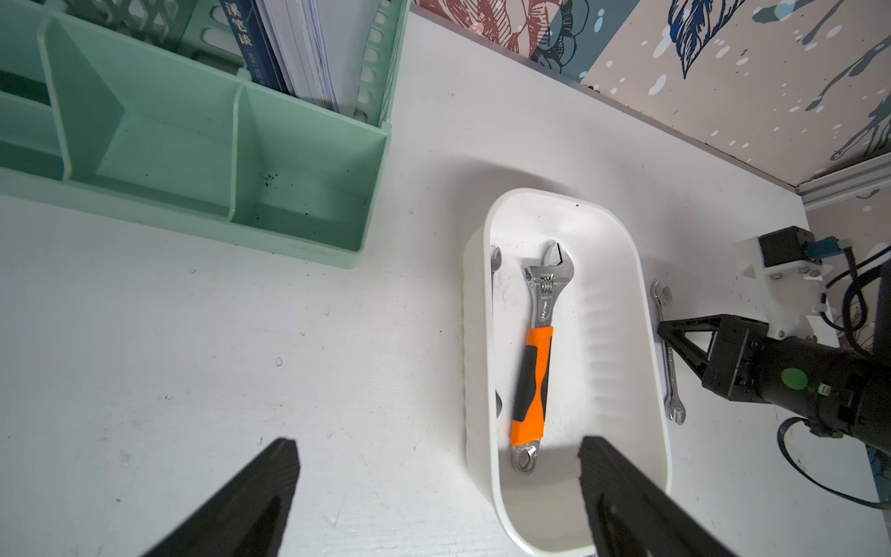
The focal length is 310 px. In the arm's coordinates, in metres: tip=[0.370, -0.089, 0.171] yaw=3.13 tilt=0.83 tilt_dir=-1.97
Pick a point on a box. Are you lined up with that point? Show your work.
Box: pixel (544, 196)
Spot straight below the gripper: (359, 402)
Error right in the picture ~ 0.135 m
Error up in the picture ~ 0.158 m
Picture right, in the arm's axes = (cos(yaw), sin(yaw)) = (cos(3.13), sin(3.13)) = (-1.000, 0.012)
Picture up, in the arm's axes = (-sin(yaw), cos(yaw)) = (-0.012, -1.000)
Move = error right * picture right + error up * picture up = 0.135 * (-1.000, 0.012) + 0.158 * (-0.012, -1.000) = (-0.137, -0.156) m
New position = tip + move = (0.370, -0.089) + (-0.137, -0.156) = (0.233, -0.245) m
Length of the move = sqrt((-0.137)**2 + (-0.156)**2) = 0.208 m
Lined up (within 0.02 m)? 0.208 >= 0.02, so no
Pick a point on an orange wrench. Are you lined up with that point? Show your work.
Orange wrench: pixel (534, 346)
Spot straight below the gripper: (359, 402)
Error right in the picture ~ 0.157 m
Error up in the picture ~ 0.042 m
Picture right, in the arm's axes = (cos(yaw), sin(yaw)) = (cos(3.13), sin(3.13)) = (-1.000, 0.012)
Picture up, in the arm's axes = (-sin(yaw), cos(yaw)) = (-0.012, -1.000)
Move = error right * picture right + error up * picture up = 0.157 * (-1.000, 0.012) + 0.042 * (-0.012, -1.000) = (-0.158, -0.040) m
New position = tip + move = (0.370, -0.089) + (-0.158, -0.040) = (0.212, -0.129) m
Length of the move = sqrt((-0.158)**2 + (-0.040)**2) = 0.163 m
Lined up (within 0.02 m)? 0.163 >= 0.02, so no
